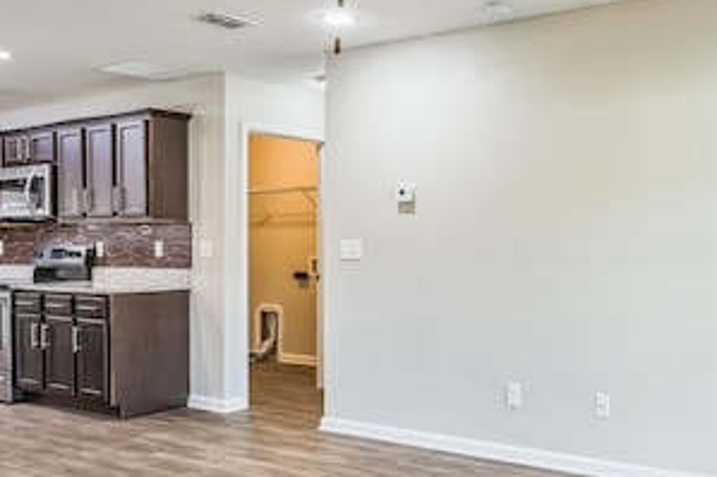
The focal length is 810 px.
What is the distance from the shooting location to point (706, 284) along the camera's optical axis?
360 cm

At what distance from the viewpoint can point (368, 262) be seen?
16.5ft

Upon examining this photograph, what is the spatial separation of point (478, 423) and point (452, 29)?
7.36ft

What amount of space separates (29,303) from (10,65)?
68.0 inches

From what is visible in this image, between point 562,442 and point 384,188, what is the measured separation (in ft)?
6.04

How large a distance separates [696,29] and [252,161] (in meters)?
5.67

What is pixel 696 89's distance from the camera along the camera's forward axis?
3.64 metres

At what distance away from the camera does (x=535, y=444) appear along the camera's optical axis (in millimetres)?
4238

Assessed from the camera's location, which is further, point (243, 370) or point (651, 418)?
point (243, 370)

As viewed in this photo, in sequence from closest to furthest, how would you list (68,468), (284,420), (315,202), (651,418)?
1. (651,418)
2. (68,468)
3. (284,420)
4. (315,202)

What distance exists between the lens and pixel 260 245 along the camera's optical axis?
8649 mm

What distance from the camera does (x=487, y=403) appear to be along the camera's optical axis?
4.45 metres

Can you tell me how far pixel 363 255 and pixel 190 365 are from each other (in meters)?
1.93

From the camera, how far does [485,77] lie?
14.7 feet

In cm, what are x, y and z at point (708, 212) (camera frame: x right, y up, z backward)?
(165, 13, -359)

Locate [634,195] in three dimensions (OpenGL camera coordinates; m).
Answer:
(1.37, 0.22, -3.85)

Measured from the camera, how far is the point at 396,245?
488 cm

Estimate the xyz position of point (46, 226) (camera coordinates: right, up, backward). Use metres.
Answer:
(-2.59, 0.10, -7.41)

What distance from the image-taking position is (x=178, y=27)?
4739 millimetres

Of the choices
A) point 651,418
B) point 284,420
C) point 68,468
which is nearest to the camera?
point 651,418

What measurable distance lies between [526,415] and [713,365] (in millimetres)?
1094

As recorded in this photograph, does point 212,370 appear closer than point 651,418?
No
